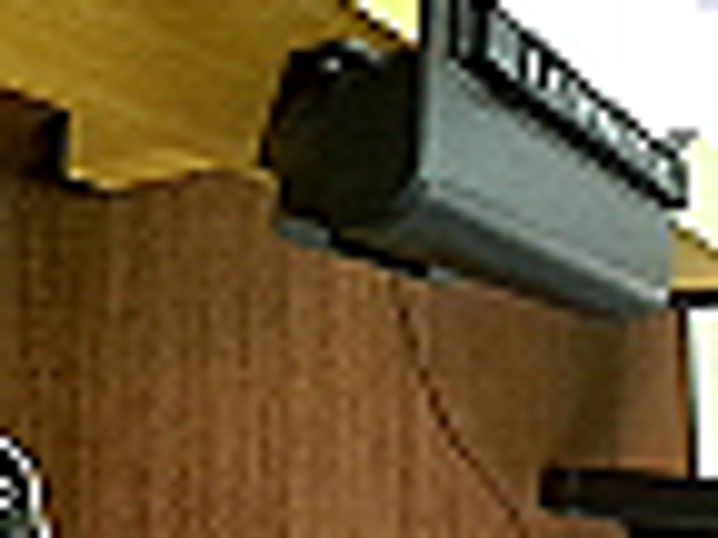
point (184, 423)/point (34, 234) farther from lens: point (184, 423)
point (433, 463) minus point (134, 273) depth (m): 0.56
range point (184, 423) to point (164, 393) (m): 0.06
point (304, 423) distance to camera (m): 1.48
depth to point (164, 393) (m): 1.24
range point (134, 273) to point (34, 234) (m): 0.17
